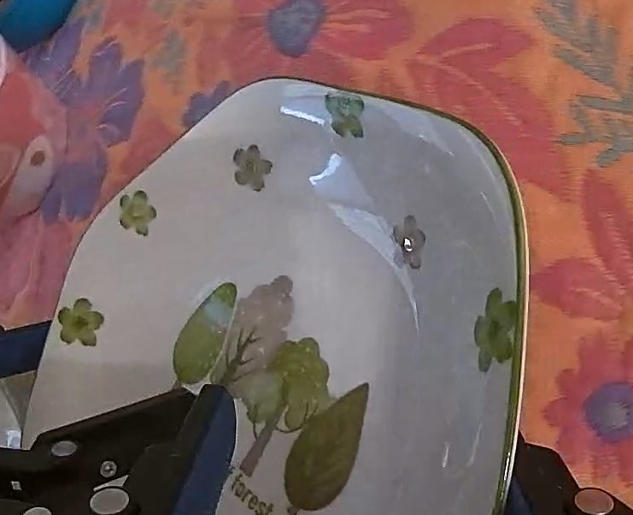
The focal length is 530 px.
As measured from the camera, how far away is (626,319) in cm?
12.6

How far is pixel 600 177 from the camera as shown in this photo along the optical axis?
0.447ft

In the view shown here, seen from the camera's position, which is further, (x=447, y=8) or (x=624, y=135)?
(x=447, y=8)

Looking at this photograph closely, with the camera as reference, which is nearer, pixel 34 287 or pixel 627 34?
pixel 627 34

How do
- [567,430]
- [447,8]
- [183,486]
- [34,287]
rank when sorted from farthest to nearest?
[34,287] → [447,8] → [567,430] → [183,486]

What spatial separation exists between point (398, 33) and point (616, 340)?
13.0 cm

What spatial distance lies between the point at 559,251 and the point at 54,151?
279 mm

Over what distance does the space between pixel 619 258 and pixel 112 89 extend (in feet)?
0.882

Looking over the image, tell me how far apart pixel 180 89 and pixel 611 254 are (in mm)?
202

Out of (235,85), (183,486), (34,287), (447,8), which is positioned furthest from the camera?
(34,287)

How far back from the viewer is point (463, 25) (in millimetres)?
167

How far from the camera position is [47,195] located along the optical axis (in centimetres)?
30.0

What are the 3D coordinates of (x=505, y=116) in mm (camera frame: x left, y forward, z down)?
(-60, 156, -45)

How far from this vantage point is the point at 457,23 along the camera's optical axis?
0.551ft

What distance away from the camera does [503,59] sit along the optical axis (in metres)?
0.158

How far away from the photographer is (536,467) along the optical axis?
3.36 inches

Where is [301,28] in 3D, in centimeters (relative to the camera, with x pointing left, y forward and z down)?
(0.7, 20.6, -9.6)

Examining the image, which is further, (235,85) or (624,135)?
(235,85)

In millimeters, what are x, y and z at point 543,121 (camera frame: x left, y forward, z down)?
(-71, 150, -43)

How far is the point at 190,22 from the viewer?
0.247 metres

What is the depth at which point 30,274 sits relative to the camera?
1.002 ft

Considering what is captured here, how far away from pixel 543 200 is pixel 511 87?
0.134 feet

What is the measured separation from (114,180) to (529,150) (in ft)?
0.665
